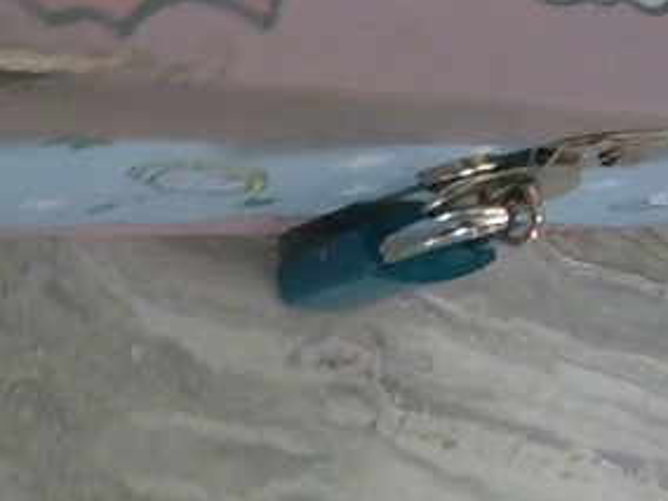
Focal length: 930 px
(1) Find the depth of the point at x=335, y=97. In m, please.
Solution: 0.075 metres
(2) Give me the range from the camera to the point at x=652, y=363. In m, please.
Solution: 0.197 metres
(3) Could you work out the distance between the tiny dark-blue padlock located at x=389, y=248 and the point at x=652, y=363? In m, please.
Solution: 0.091 metres
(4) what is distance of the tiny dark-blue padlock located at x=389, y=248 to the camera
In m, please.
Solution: 0.130 metres
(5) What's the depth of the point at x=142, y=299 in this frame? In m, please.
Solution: 0.139 metres
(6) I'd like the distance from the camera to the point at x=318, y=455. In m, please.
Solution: 0.151 metres
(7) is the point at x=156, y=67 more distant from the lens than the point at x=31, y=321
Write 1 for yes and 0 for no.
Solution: 0
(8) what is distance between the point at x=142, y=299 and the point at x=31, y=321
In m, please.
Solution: 0.018 metres
